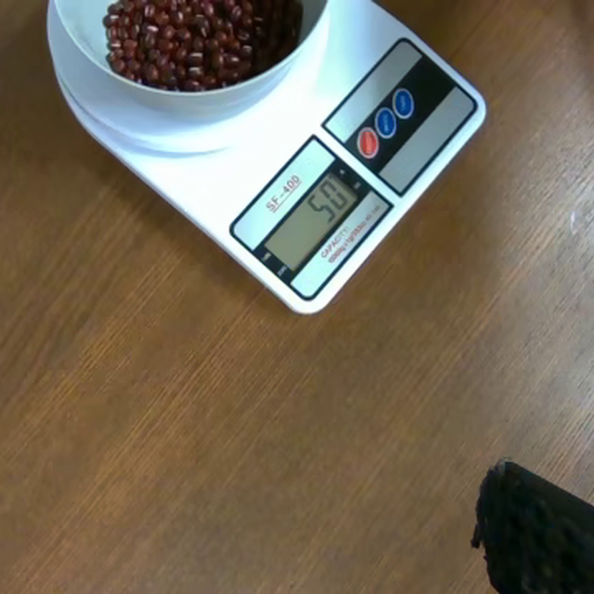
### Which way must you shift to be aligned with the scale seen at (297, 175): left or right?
right

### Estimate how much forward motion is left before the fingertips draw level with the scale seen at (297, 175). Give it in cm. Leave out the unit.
20.5

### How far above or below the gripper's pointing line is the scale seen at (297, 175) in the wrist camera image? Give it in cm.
up: 0.8

